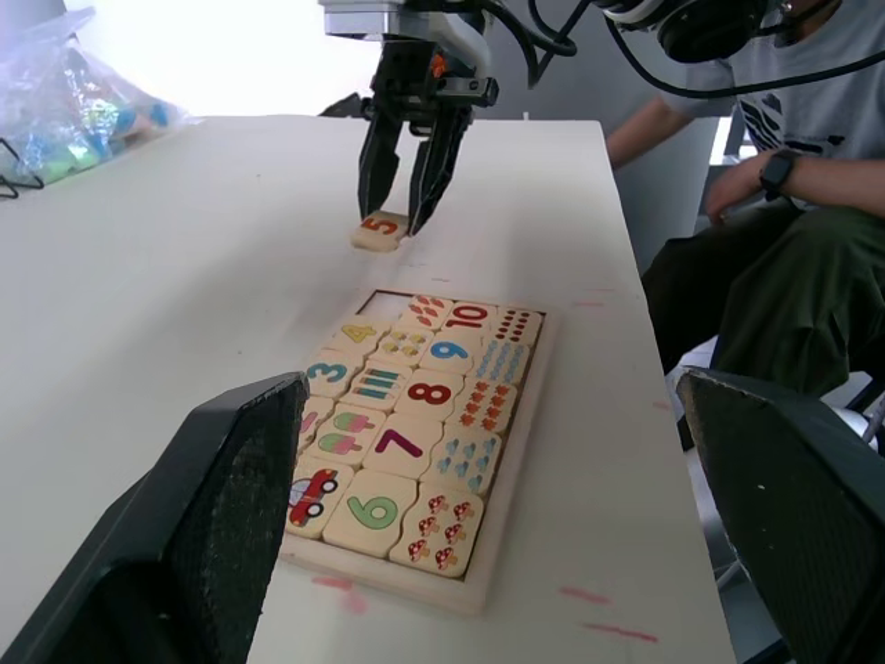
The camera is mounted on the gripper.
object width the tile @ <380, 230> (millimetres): 32
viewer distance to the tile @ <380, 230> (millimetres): 346
